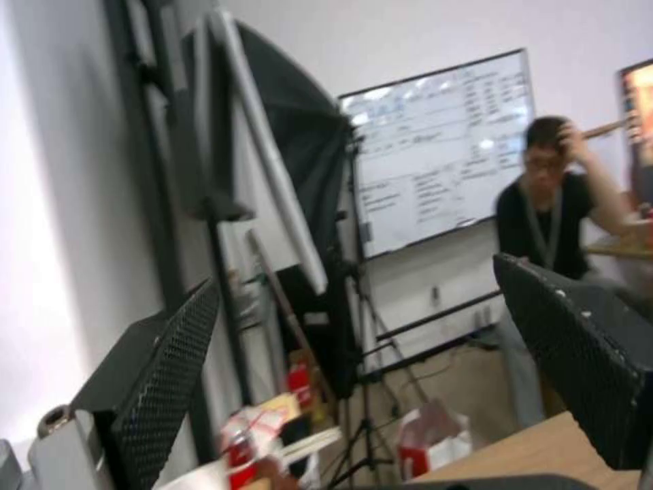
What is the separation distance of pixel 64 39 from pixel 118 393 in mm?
724

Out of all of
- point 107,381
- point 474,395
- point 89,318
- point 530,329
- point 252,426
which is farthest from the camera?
point 474,395

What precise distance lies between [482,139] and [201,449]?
2.494m

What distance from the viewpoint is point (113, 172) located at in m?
0.660

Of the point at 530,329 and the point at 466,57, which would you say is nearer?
the point at 530,329

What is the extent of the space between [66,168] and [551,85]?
3267 millimetres

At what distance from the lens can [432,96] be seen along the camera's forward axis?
7.921 ft

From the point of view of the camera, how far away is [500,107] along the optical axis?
8.184 feet

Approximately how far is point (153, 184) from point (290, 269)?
190.6 cm

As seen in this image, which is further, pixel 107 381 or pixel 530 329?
pixel 530 329

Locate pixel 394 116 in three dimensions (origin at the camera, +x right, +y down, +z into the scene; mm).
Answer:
(499, -715, 2378)

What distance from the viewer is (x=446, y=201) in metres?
2.456

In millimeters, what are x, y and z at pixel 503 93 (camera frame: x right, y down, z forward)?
(1351, -884, 2495)

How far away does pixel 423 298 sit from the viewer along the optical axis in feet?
8.837

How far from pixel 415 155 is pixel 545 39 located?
1.402 meters

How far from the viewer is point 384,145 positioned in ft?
7.788

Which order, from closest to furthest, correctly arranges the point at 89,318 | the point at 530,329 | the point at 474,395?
the point at 530,329
the point at 89,318
the point at 474,395

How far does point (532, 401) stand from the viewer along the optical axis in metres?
1.514

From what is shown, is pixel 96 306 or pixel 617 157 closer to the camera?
pixel 96 306

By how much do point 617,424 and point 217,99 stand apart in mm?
944

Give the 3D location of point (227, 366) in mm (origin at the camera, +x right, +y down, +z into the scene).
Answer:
(-334, 302, 1124)

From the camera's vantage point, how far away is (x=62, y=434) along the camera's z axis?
6.2cm

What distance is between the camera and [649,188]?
991mm
